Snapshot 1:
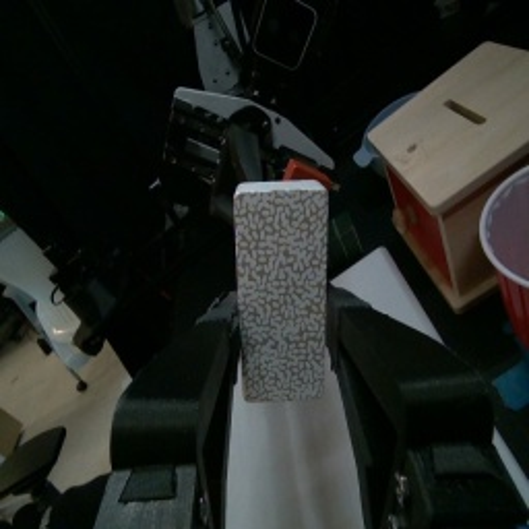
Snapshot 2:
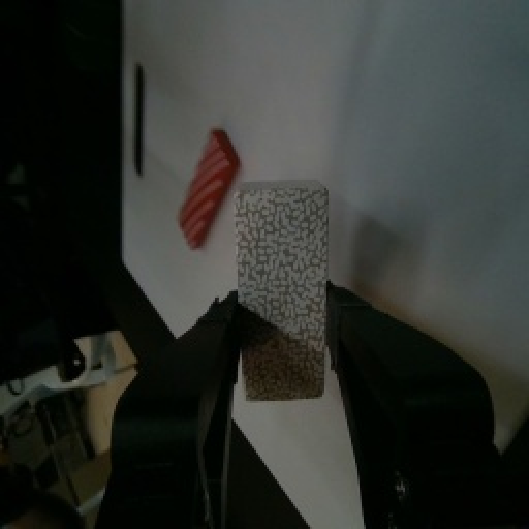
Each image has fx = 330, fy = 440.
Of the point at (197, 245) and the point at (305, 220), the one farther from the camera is the point at (197, 245).
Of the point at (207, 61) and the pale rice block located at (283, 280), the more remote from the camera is the point at (207, 61).
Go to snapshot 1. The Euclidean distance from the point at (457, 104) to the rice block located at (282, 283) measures 274 mm.
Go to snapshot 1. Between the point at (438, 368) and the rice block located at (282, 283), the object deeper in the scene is the rice block located at (282, 283).
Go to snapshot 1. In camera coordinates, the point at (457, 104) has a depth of 301 mm.
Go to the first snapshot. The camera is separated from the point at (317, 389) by 135 mm.
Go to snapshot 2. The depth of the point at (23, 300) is 678 mm.
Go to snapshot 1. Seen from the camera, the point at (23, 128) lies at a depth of 709 mm.
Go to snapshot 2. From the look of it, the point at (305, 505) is 217 mm from the camera.
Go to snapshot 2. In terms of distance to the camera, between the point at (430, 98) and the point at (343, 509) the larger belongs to the point at (343, 509).
